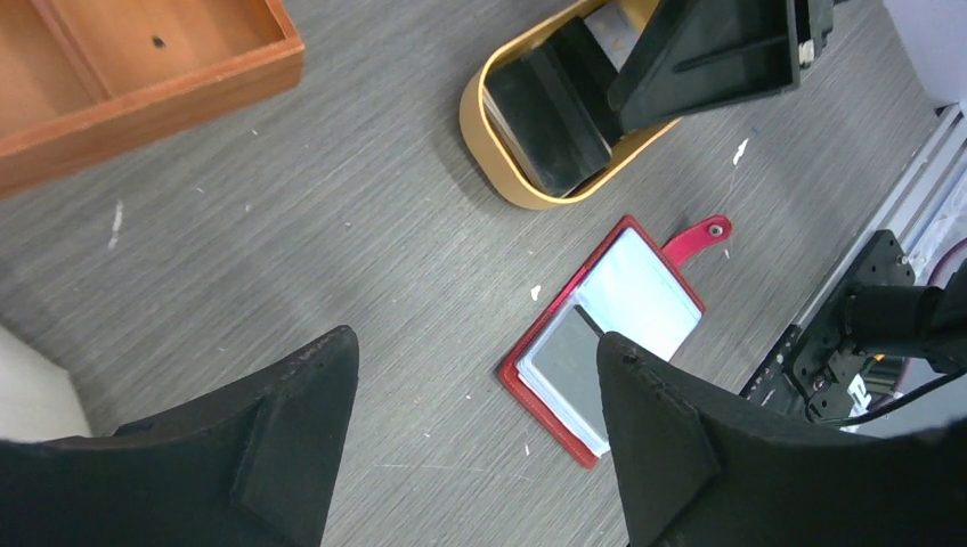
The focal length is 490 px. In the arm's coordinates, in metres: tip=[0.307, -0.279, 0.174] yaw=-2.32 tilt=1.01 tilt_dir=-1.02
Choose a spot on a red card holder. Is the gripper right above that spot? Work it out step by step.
Red card holder: at (709, 233)
Where the gripper would land: (375, 326)
Offset right in the image ~ 0.242 m
Offset up in the image ~ 0.070 m
Image right, in the arm's axes = (cos(yaw), sin(yaw)) = (cos(-2.32), sin(-2.32)) = (-0.681, -0.732)
Image up, in the arm's axes = (-sin(yaw), cos(yaw)) = (0.732, -0.681)
Move = offset right * image right + offset up * image up = 0.242 * (-0.681, -0.732) + 0.070 * (0.732, -0.681) = (-0.114, -0.225) m
Target = tip + move = (0.307, -0.279) + (-0.114, -0.225) = (0.193, -0.504) m
Length of the move = sqrt((-0.114)**2 + (-0.225)**2) = 0.252 m
Lined up (within 0.02 m)? 0.252 >= 0.02, so no
